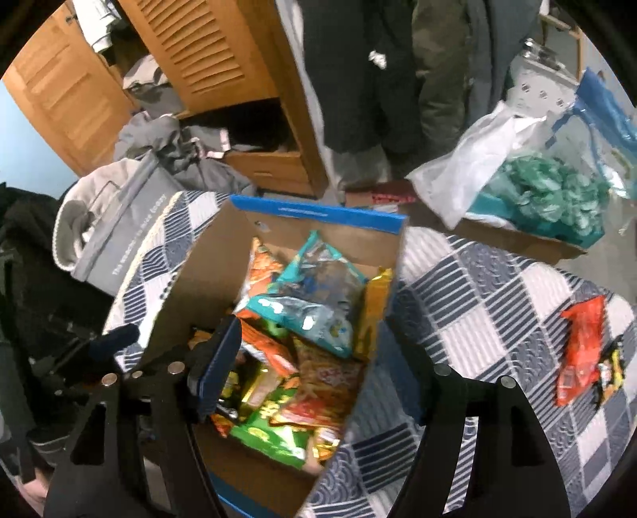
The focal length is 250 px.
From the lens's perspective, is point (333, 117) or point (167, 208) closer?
point (333, 117)

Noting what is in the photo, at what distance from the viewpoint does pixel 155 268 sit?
43.9cm

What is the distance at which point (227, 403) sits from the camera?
0.700 feet

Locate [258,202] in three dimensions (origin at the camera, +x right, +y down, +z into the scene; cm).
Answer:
(-6.0, -6.6, 28.5)

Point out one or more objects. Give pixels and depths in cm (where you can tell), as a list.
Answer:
- red snack packet [581, 351]
- patterned bench [498, 303]: 23.4 cm
- teal snack bag [315, 295]: 20.5 cm

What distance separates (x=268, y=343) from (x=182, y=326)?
0.135 meters

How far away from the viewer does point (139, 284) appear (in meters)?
0.431

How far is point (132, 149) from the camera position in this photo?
0.592 metres

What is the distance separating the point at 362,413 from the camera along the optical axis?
0.227 m

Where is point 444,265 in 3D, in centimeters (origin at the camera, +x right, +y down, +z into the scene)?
(16.9, 1.0, 27.1)

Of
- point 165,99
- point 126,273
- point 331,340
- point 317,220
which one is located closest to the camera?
point 331,340

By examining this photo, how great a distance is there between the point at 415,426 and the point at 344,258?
0.221 metres

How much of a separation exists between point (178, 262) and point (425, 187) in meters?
0.488

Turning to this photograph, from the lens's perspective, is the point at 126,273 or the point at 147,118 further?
the point at 147,118

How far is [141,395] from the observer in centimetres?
6.0

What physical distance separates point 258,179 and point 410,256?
2.417 feet

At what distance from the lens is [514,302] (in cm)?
22.5

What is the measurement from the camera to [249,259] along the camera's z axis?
0.367m
